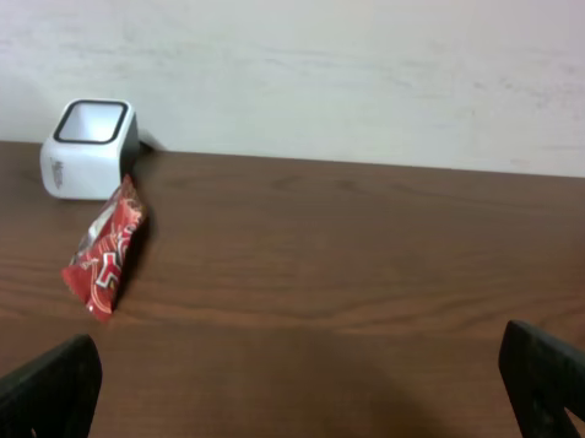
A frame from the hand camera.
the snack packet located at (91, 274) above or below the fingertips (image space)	Above.
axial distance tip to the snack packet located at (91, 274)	0.198 meters.
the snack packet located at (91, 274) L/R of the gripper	Left.
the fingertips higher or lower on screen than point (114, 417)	Higher.
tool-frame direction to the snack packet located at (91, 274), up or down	Down.
